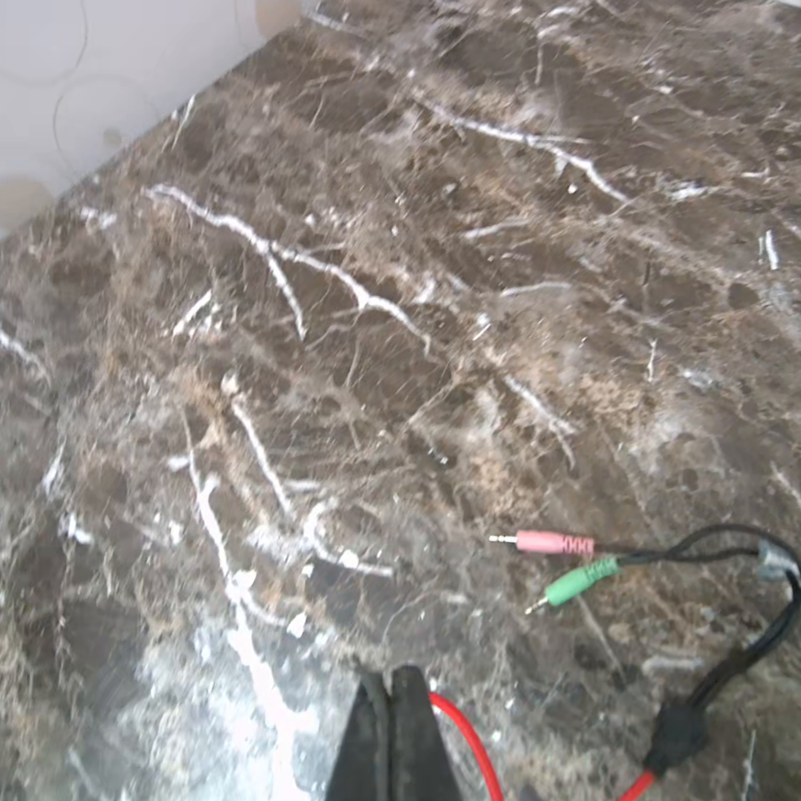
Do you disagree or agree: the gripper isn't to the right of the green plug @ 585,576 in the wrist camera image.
Agree
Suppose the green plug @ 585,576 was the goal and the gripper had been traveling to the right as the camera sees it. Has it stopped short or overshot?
Stopped short
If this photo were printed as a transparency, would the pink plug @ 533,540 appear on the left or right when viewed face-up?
Right
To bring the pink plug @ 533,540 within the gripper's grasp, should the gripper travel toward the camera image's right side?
Yes
